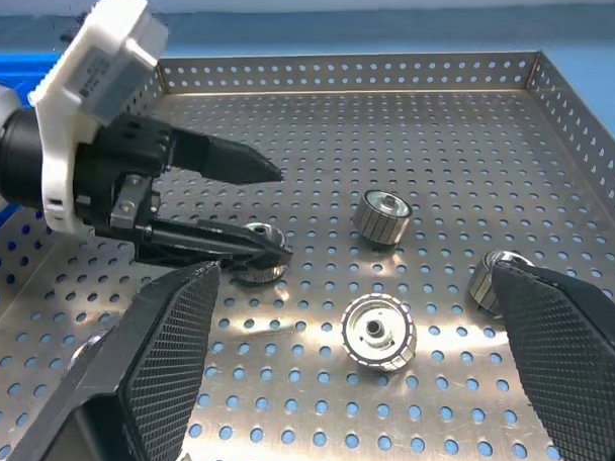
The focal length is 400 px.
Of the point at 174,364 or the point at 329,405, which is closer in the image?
the point at 174,364

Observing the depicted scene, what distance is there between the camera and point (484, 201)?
0.994 ft

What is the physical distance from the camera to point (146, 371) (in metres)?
0.064

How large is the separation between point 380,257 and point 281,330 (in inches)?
3.29

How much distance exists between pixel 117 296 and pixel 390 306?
16.9cm

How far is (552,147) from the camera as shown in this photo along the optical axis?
0.351m

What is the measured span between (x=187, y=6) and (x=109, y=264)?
523 mm

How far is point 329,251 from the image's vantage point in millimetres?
275

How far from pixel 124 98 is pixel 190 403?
0.426ft

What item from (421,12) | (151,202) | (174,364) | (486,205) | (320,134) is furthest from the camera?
(421,12)

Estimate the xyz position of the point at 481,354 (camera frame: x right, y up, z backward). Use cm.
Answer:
(9.5, -6.8, -21.7)

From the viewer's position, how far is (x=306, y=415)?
198mm

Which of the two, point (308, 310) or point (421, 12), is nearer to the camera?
point (308, 310)

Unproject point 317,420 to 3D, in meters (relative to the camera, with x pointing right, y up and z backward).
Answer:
(0.005, -0.094, -0.196)

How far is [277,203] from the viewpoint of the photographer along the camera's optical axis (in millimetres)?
309

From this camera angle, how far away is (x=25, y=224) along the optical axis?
0.844 feet

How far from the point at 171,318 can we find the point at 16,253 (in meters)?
0.238

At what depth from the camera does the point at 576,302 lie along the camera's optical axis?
0.072 m

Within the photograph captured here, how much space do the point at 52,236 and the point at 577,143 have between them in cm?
41.7

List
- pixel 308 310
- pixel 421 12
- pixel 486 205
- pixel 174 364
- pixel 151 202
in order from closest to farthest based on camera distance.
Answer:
pixel 174 364 → pixel 151 202 → pixel 308 310 → pixel 486 205 → pixel 421 12

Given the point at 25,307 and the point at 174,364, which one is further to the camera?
the point at 25,307

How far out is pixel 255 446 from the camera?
0.189 meters

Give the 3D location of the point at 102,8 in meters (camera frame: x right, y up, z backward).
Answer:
(-0.075, 0.081, -0.143)
